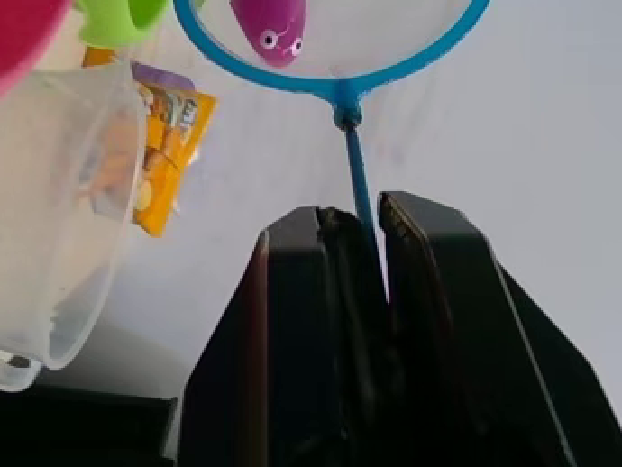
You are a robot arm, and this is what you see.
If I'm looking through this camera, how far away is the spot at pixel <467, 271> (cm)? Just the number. 7.0
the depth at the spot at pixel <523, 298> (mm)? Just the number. 70
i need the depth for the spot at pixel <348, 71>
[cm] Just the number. 16.1
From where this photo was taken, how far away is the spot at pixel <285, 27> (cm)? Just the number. 15.6
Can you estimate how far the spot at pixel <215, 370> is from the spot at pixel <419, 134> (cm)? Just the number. 73.6
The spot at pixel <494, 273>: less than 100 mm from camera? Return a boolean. true
